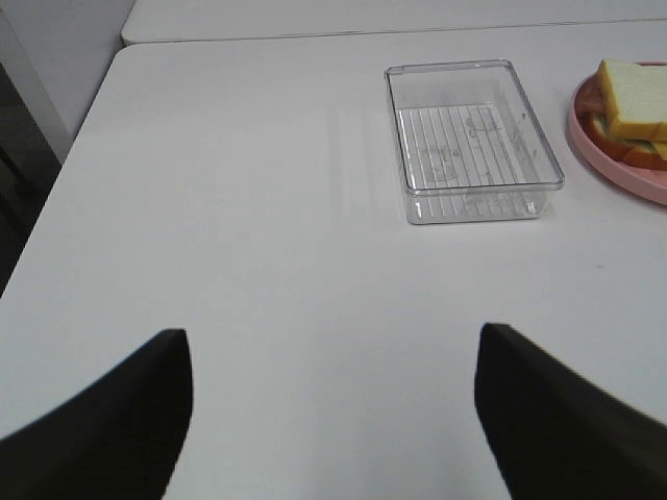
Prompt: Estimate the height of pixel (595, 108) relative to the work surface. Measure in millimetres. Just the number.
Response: 25

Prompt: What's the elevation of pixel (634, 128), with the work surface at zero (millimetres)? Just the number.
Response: 46

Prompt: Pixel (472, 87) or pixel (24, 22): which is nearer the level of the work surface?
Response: pixel (472, 87)

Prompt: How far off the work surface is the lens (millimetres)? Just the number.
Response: 358

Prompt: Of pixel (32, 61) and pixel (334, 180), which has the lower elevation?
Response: pixel (334, 180)

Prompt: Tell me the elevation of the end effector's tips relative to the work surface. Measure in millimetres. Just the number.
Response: 245

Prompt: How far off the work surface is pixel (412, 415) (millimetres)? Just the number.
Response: 0

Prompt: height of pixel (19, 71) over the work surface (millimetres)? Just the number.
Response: 79

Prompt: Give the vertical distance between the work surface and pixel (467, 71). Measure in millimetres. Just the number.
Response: 41

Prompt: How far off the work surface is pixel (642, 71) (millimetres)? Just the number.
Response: 56

